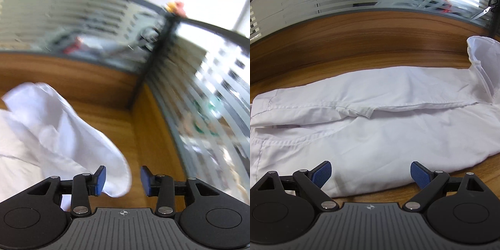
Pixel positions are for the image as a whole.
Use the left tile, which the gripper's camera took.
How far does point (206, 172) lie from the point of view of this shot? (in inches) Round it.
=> 8 in from the camera.
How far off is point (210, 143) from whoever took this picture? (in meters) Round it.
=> About 0.22 m from the camera.
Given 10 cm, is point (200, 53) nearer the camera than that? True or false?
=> False.
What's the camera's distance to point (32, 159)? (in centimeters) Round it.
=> Estimated at 22 cm.
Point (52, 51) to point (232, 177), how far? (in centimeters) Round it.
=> Somewhere around 47 cm.
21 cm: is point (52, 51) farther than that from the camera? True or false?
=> True.
